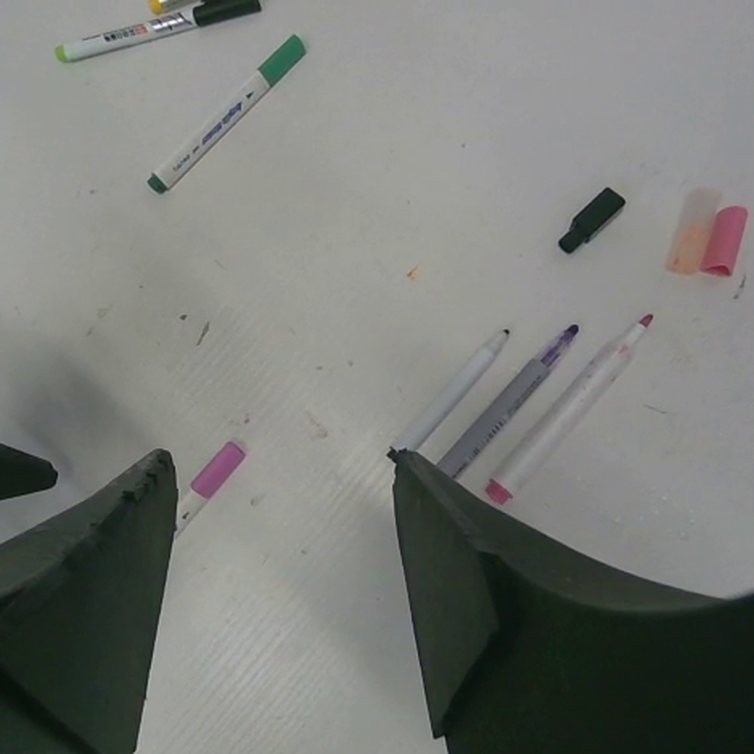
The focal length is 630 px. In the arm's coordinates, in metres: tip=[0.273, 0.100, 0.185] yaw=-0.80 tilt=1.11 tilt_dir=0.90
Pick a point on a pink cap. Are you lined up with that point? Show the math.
Pink cap: at (730, 221)
Where the gripper would land if lowered straight down: (378, 496)
Gap right in the image ≈ 0.166 m
Gap up in the image ≈ 0.122 m
Image right, in the arm's axes = (cos(yaw), sin(yaw)) = (cos(-0.80), sin(-0.80)) = (0.697, -0.717)
Image up, in the arm's axes = (-sin(yaw), cos(yaw)) = (0.717, 0.697)
Move = gap right × image right + gap up × image up = 0.166 × (0.697, -0.717) + 0.122 × (0.717, 0.697) = (0.203, -0.034) m
Goal = tip + move = (0.273, 0.100) + (0.203, -0.034) = (0.476, 0.066) m
Length of the move = √(0.203² + (-0.034)²) = 0.206 m
Lined up (within 0.02 m)? 0.206 ≥ 0.02, so no
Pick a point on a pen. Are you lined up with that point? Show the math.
Pen: at (534, 373)
Where the gripper would land if lowered straight down: (378, 496)
Gap right in the image ≈ 0.076 m
Gap up in the image ≈ 0.056 m
Image right, in the arm's axes = (cos(yaw), sin(yaw)) = (cos(-0.80), sin(-0.80)) = (0.697, -0.717)
Image up, in the arm's axes = (-sin(yaw), cos(yaw)) = (0.717, 0.697)
Move = gap right × image right + gap up × image up = 0.076 × (0.697, -0.717) + 0.056 × (0.717, 0.697) = (0.093, -0.015) m
Goal = tip + move = (0.273, 0.100) + (0.093, -0.015) = (0.366, 0.085) m
Length of the move = √(0.093² + (-0.015)²) = 0.094 m
Lined up (within 0.02 m)? 0.094 ≥ 0.02, so no
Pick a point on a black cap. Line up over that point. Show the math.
Black cap: at (602, 209)
Where the gripper would land if lowered straight down: (378, 496)
Gap right in the image ≈ 0.113 m
Gap up in the image ≈ 0.134 m
Image right, in the arm's axes = (cos(yaw), sin(yaw)) = (cos(-0.80), sin(-0.80)) = (0.697, -0.717)
Image up, in the arm's axes = (-sin(yaw), cos(yaw)) = (0.717, 0.697)
Move = gap right × image right + gap up × image up = 0.113 × (0.697, -0.717) + 0.134 × (0.717, 0.697) = (0.175, 0.012) m
Goal = tip + move = (0.273, 0.100) + (0.175, 0.012) = (0.448, 0.112) m
Length of the move = √(0.175² + 0.012²) = 0.175 m
Lined up before moving (within 0.02 m)? 0.175 ≥ 0.02, so no
